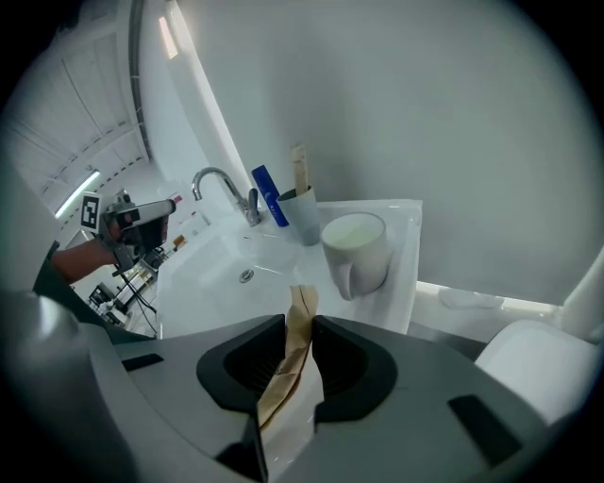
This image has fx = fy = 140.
(1) Locate any cup with one point.
Solution: (357, 248)
